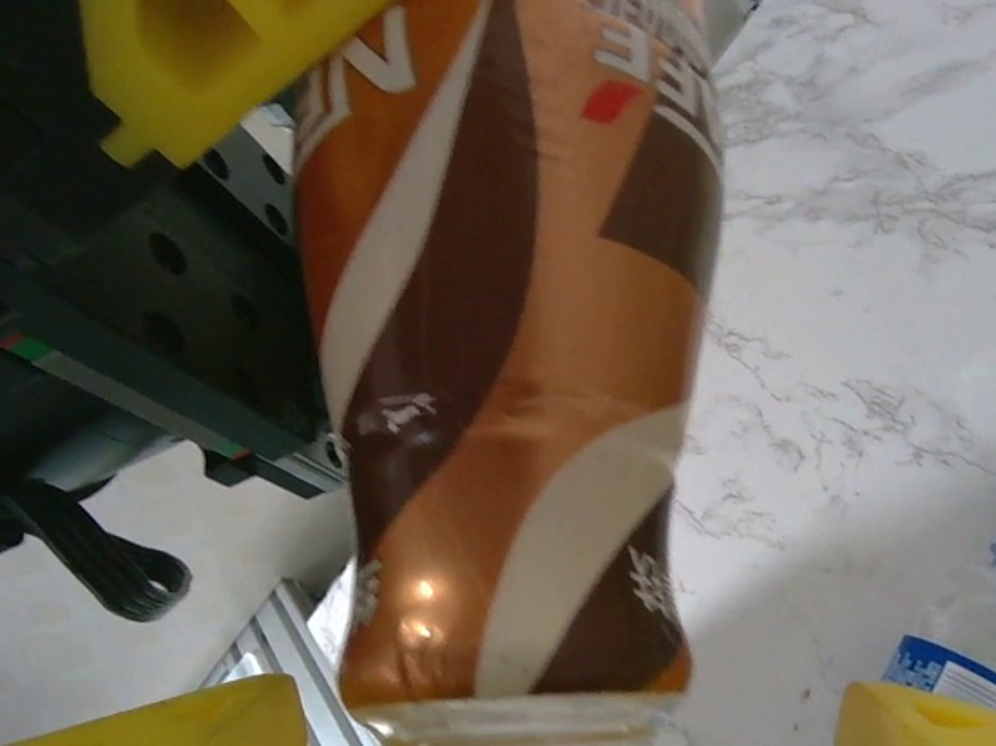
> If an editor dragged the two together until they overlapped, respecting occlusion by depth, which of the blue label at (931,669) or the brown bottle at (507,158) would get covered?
The blue label.
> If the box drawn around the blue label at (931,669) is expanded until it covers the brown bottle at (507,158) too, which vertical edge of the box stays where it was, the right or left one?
Right.
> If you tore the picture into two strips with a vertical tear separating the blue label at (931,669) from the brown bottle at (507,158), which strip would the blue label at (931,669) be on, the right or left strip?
Right.
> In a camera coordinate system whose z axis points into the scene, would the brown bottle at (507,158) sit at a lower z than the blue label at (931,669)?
Yes.
